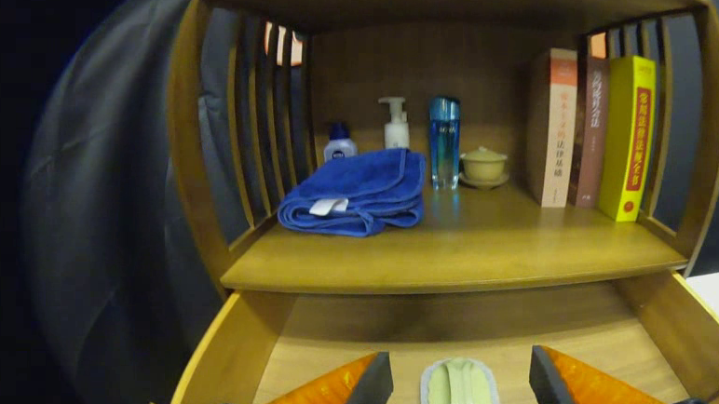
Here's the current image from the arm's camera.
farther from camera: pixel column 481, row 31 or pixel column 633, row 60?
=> pixel column 481, row 31
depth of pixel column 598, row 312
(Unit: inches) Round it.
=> approx. 12in
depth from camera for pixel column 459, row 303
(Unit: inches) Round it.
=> approx. 16in
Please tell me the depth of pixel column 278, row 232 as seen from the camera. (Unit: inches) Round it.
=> approx. 17in
